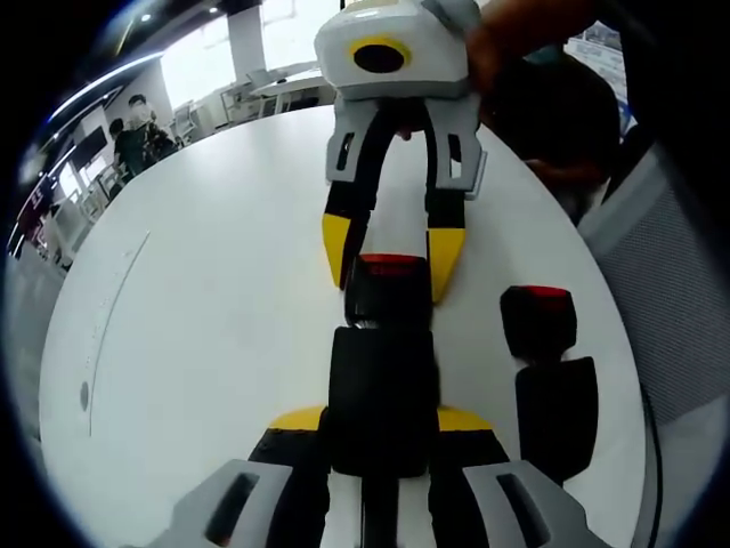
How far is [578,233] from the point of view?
0.21 m

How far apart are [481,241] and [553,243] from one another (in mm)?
89

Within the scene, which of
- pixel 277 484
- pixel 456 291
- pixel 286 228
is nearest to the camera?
pixel 277 484

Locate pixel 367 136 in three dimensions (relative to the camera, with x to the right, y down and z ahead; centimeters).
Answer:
(-0.6, -9.8, 13.1)

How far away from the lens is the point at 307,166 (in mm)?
266

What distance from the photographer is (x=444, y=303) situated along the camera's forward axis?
161mm

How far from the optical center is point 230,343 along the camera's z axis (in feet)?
0.48

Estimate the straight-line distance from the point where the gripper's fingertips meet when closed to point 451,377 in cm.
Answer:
4.6

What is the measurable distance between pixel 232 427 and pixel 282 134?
44.9 centimetres

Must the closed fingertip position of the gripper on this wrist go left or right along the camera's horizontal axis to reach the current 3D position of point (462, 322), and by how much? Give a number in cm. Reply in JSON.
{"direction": "right", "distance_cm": 5.4}

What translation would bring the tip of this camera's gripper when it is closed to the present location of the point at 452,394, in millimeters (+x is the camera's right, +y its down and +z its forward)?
(41, 2, 14)

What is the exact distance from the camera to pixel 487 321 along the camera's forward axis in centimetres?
15.3

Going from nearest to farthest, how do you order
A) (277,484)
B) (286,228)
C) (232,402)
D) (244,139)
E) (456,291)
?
(277,484), (232,402), (456,291), (286,228), (244,139)

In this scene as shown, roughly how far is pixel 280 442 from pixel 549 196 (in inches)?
14.15

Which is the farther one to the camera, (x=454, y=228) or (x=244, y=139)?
(x=244, y=139)

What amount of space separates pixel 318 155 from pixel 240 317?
237 mm

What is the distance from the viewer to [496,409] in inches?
4.81

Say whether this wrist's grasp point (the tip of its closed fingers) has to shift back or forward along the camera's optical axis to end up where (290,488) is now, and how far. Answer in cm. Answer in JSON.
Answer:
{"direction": "back", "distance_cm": 6.8}

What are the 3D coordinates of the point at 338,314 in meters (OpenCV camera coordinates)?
(-0.025, 0.015, 0.158)

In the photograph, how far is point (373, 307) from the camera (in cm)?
13.5

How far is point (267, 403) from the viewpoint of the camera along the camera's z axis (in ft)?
0.41

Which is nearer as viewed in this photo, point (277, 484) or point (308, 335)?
point (277, 484)

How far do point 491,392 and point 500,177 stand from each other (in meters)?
0.26

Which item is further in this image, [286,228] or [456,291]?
[286,228]

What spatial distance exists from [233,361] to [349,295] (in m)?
0.09

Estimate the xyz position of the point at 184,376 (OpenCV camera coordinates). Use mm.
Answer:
(-144, 63, 131)

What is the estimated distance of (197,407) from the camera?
0.12 metres
